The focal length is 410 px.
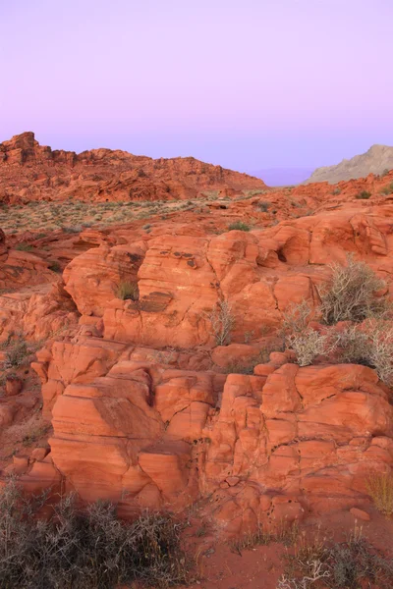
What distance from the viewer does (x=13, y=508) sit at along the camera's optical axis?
15.9 feet

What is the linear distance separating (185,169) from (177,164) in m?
2.98

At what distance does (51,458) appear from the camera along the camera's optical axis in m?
5.44

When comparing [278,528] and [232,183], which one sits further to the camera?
[232,183]

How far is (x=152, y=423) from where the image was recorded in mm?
5551

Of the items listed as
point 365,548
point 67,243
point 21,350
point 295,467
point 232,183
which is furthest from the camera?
point 232,183

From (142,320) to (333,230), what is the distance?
4975 mm

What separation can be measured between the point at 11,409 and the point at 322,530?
5581 millimetres

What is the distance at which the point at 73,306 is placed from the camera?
10625 millimetres

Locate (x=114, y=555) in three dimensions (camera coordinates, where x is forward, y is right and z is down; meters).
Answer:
(4.47, -0.88, 2.81)

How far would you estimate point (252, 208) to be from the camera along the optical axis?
72.5ft

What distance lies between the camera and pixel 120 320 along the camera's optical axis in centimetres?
801

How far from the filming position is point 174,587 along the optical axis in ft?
13.4

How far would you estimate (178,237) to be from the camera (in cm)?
874

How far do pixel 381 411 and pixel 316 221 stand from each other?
235 inches

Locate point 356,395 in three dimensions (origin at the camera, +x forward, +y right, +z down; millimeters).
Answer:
(5020, 1932, 1218)

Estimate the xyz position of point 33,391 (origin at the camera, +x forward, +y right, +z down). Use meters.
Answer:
(8.21, -3.22, 1.92)

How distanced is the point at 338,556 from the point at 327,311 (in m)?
4.22

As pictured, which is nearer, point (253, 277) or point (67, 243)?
point (253, 277)

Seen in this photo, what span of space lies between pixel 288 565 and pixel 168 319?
183 inches

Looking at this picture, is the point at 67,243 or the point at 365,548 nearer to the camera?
the point at 365,548

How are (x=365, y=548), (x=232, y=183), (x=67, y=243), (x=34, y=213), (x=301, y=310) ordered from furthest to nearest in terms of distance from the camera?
(x=232, y=183)
(x=34, y=213)
(x=67, y=243)
(x=301, y=310)
(x=365, y=548)

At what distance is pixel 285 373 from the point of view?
5.23m
